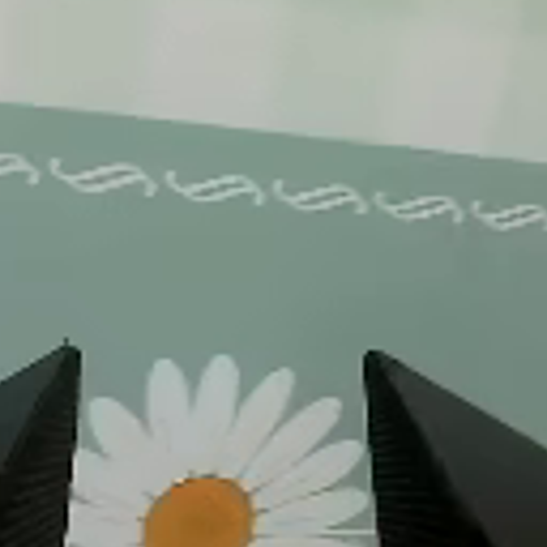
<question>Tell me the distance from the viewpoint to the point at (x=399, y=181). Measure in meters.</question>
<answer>The camera is 0.338 m from the point at (x=399, y=181).</answer>
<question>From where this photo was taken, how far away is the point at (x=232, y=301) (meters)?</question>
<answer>Roughly 0.331 m.</answer>
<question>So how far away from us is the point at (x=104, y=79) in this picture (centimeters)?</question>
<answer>The depth is 29.9 cm.</answer>
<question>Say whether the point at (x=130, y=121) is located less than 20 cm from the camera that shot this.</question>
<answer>Nope</answer>
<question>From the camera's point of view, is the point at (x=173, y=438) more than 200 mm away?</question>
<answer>Yep</answer>
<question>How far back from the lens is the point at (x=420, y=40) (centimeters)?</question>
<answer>It's about 32.5 cm away.</answer>
